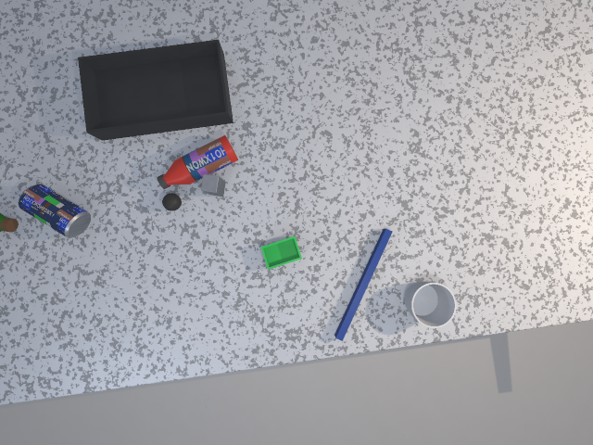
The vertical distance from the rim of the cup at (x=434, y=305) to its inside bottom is 6.3 cm.
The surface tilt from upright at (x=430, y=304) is 89°.
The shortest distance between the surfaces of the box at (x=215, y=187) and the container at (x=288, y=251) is 14.3 cm.
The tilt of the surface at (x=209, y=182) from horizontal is 0°.
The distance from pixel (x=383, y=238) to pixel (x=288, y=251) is 21.2 cm.
